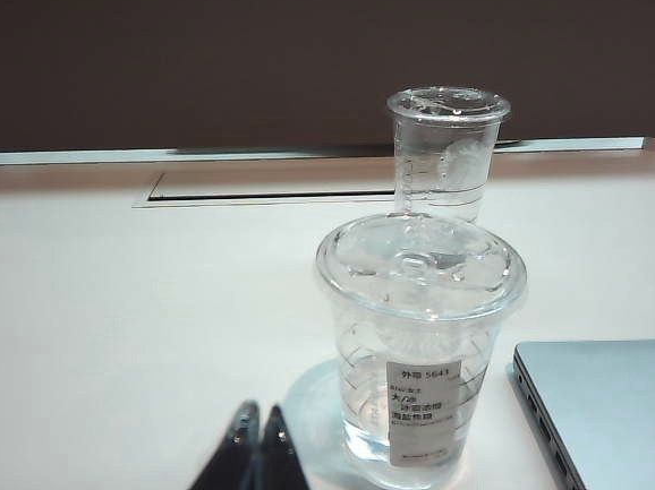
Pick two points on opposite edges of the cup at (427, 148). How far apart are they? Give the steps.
Physical size ≈ 7.5 cm
Endpoints: (394, 143), (489, 157)
Size in pixels = √((489 - 394)² + (157 - 143)²) = 96 px
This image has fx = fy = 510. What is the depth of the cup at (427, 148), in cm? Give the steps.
Distance from the camera = focal length × physical size / size in pixels = 510 × 7.5 / 96 = 39.8 cm
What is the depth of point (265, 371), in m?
0.35
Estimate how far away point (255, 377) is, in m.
0.34
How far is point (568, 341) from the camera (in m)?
0.37
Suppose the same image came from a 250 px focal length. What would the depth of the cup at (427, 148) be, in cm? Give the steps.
Distance from the camera = focal length × physical size / size in pixels = 250 × 7.5 / 96 = 19.5 cm
